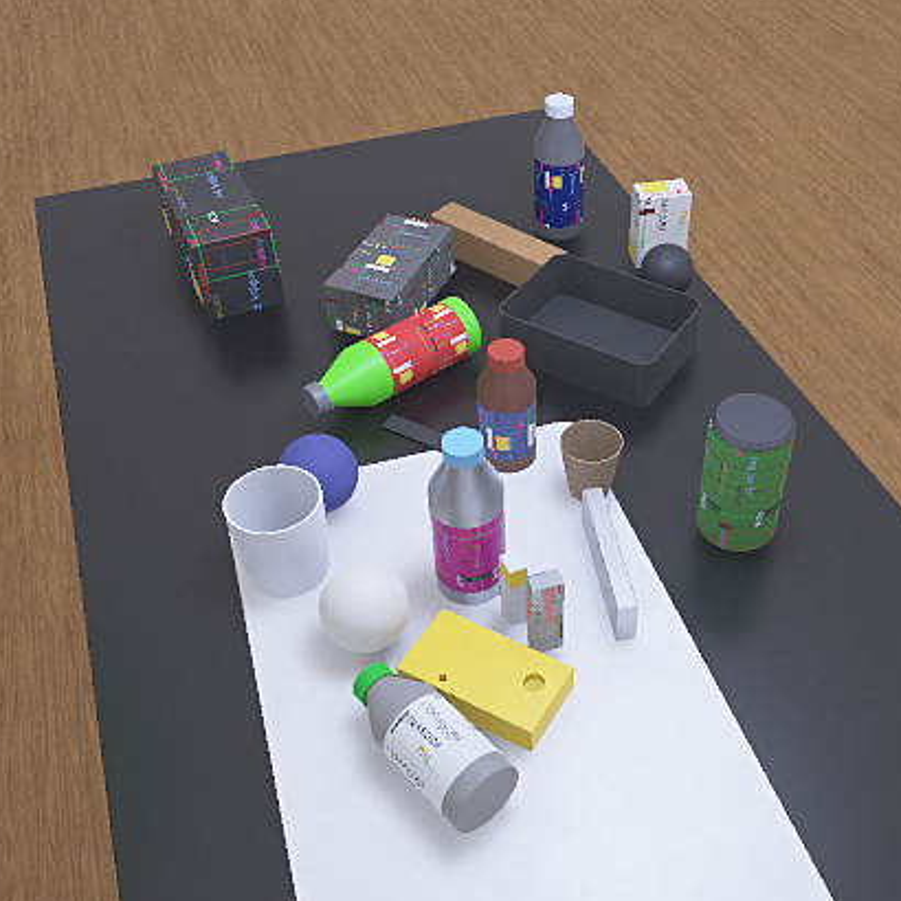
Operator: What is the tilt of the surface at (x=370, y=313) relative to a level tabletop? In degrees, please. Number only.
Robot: 90
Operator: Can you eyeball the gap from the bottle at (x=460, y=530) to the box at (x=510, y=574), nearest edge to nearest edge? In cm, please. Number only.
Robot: 1.1
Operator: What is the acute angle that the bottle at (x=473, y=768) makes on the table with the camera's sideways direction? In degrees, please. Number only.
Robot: 51
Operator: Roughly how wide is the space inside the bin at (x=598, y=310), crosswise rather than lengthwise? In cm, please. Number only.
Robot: 11.9
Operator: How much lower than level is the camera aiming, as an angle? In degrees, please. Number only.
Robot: 43
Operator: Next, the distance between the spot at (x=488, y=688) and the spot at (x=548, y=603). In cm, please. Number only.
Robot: 7.3
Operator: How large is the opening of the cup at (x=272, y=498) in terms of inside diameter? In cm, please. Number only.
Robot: 7.0
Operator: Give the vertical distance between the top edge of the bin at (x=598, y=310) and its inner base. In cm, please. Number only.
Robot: 4.9
